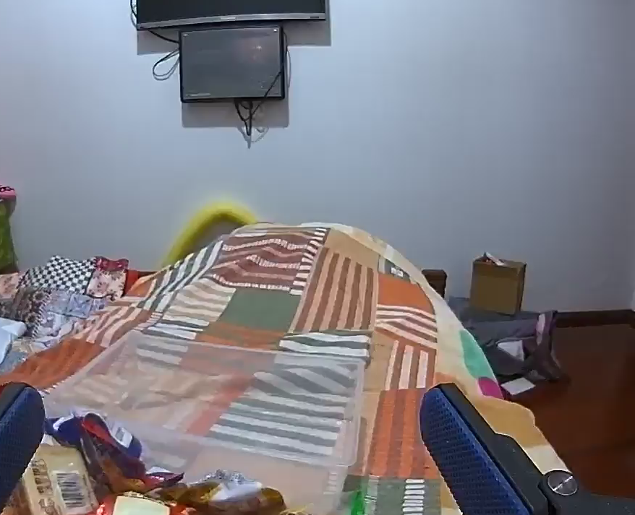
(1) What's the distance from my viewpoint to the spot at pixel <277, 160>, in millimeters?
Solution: 1713
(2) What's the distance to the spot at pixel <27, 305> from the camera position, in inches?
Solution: 40.4
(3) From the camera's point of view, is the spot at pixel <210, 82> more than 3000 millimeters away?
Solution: nope
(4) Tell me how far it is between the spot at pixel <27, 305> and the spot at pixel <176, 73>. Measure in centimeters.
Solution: 105.8
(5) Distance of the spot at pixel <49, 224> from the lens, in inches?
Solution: 67.9
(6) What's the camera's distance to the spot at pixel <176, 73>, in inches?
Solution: 62.5
